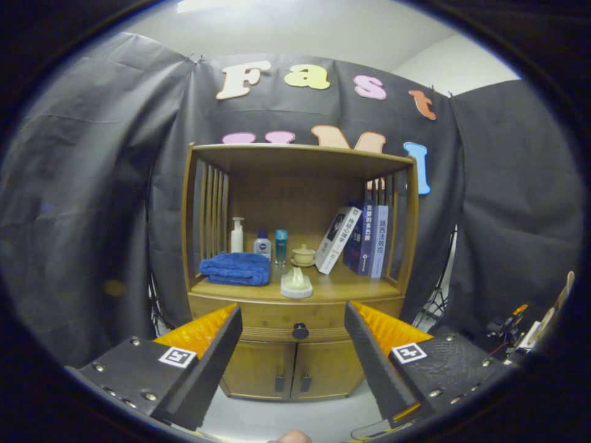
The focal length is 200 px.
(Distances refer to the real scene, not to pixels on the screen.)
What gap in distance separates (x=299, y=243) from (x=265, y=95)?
2.784 feet

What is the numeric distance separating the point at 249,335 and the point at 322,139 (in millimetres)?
890

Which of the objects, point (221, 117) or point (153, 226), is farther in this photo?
point (221, 117)

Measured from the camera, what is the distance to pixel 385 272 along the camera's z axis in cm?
55.3

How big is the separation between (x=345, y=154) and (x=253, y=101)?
2.297 ft

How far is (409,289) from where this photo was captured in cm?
90.7

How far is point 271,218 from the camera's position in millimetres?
772

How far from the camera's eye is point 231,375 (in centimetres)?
41.0

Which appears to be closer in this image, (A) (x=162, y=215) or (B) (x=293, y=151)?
(B) (x=293, y=151)

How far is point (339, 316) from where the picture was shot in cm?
41.4

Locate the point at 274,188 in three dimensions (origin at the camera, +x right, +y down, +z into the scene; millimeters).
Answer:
(-82, -148, 773)

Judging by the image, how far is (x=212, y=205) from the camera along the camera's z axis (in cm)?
60.1

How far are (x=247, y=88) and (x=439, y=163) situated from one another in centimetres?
113.1

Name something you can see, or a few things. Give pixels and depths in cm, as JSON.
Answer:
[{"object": "small round dark knob", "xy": [300, 331], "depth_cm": 37.6}, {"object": "wooden cabinet", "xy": [295, 363], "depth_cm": 41.6}, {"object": "small cream lidded cup", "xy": [303, 255], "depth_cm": 67.0}, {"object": "white pump bottle", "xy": [237, 235], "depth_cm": 68.2}, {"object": "white book", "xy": [337, 239], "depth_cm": 61.4}, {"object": "slim teal bottle", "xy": [281, 245], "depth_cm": 68.3}]

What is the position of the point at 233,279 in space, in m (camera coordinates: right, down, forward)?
(-0.155, 0.165, 0.465)

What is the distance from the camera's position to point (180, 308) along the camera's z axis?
28.80 inches

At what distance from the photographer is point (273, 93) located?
821 millimetres
